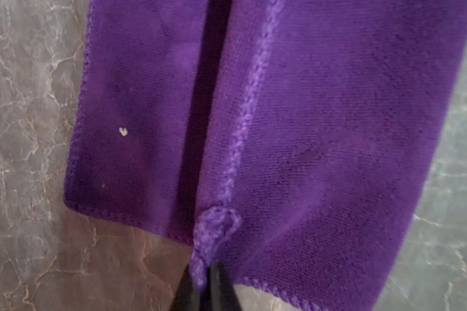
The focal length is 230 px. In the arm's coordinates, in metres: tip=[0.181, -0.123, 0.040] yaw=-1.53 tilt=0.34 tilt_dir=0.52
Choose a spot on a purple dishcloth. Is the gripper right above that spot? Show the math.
Purple dishcloth: pixel (330, 53)
Spot straight below the gripper: (214, 236)
Offset right in the picture ≈ 0.049 m
Offset up in the picture ≈ 0.083 m
Picture right, in the arm's axes = (cos(yaw), sin(yaw)) = (cos(-1.53), sin(-1.53)) = (0.041, -0.999)
Picture up, in the arm's axes = (-sin(yaw), cos(yaw)) = (0.999, 0.041)
Move = offset right × picture right + offset up × picture up = 0.049 × (0.041, -0.999) + 0.083 × (0.999, 0.041) = (0.085, -0.046) m
New position = tip + move = (0.181, -0.123) + (0.085, -0.046) = (0.266, -0.169) m
Length of the move = √(0.085² + (-0.046)²) = 0.097 m
Lined up (within 0.02 m)? 0.097 ≥ 0.02, so no
